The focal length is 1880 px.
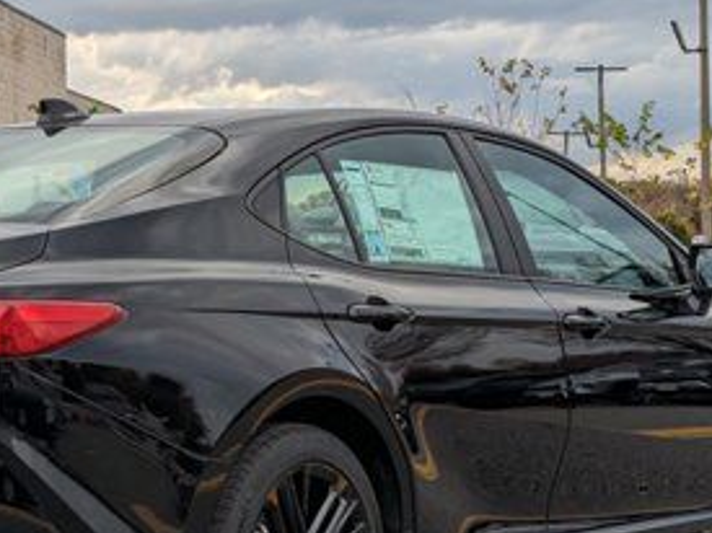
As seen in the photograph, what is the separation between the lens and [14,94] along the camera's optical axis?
182 ft

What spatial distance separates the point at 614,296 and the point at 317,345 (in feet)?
5.39

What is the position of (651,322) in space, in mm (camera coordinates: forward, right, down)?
(6230, 957, 183)

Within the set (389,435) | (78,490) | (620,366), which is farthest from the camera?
(620,366)

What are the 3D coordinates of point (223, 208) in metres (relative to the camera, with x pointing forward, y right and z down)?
(4.82, -0.34, -0.15)

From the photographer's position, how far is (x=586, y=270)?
6108mm

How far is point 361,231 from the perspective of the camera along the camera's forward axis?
524 cm

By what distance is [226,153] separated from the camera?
5006 mm

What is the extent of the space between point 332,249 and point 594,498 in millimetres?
1349

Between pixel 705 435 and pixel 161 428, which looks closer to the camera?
pixel 161 428

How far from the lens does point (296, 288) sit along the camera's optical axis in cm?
484

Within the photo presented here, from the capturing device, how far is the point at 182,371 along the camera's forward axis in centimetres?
440

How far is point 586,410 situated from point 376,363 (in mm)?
1068

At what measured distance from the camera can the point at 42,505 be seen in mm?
4133

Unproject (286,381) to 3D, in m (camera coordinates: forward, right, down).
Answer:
(4.63, -0.17, 0.28)

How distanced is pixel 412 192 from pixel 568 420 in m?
0.85

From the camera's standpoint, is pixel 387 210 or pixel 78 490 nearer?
pixel 78 490

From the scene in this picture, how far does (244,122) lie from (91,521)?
4.67ft

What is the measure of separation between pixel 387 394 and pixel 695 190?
141ft

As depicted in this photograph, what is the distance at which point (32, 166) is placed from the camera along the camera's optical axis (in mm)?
5052

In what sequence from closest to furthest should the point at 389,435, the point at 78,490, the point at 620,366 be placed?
the point at 78,490
the point at 389,435
the point at 620,366

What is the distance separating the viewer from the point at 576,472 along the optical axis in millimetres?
5764

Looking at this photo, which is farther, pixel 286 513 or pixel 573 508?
pixel 573 508
